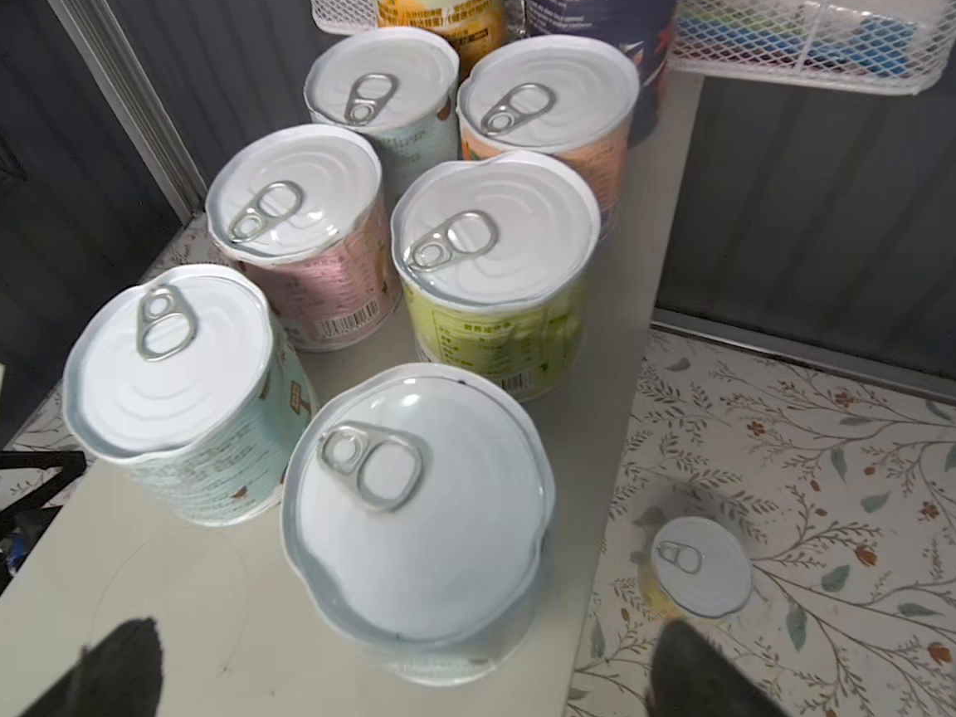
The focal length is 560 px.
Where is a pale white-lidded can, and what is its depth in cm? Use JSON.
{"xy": [416, 522], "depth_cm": 14.9}
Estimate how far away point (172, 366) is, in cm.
19.3
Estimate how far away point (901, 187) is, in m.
0.458
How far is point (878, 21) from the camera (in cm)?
28.4
